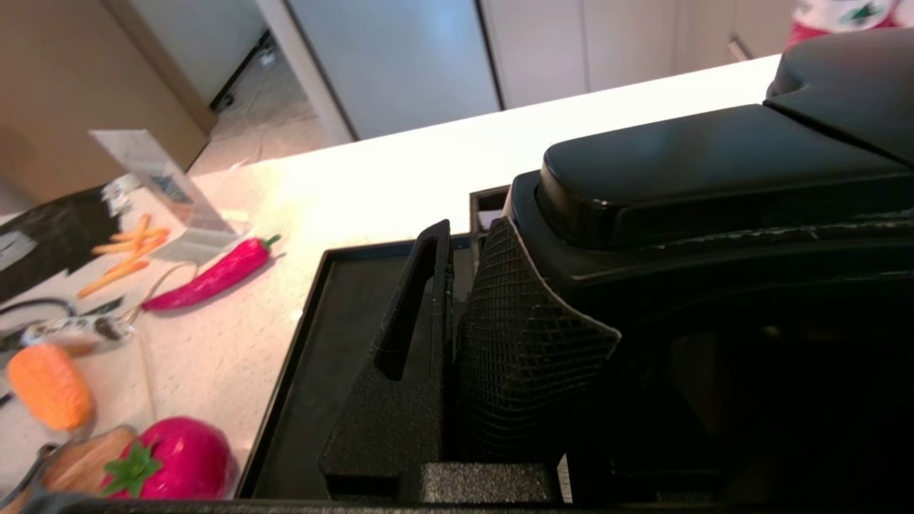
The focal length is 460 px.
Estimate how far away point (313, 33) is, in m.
1.710
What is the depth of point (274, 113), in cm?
285.2
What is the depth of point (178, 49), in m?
2.891
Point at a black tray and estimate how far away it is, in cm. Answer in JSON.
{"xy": [360, 270], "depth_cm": 46.8}
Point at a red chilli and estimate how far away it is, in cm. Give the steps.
Pixel: (248, 255)
Edge pixels: (161, 310), (278, 238)
Apparent size = √((278 − 161)² + (310 − 238)²) = 137 px
Actual size ≈ 15.0 cm
Distance from the camera = focal length × actual size / apparent size = 460 × 15.0 / 137 = 50.4 cm
